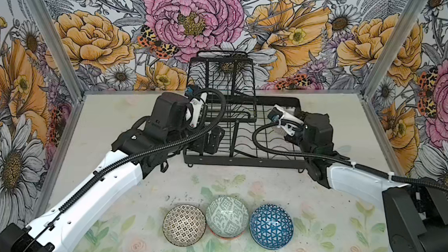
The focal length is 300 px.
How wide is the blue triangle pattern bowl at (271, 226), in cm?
11.9
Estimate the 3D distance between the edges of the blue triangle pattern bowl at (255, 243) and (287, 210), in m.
0.127
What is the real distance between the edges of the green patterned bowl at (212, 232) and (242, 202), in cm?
11.6
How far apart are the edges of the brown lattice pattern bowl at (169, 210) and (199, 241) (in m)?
0.122
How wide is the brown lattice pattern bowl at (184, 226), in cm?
11.9
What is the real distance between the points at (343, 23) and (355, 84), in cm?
32.9
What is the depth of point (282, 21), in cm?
103.8
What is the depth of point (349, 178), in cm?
62.0
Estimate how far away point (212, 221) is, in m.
0.862
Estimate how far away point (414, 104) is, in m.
1.007
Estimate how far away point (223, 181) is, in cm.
98.2
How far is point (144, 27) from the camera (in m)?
1.051
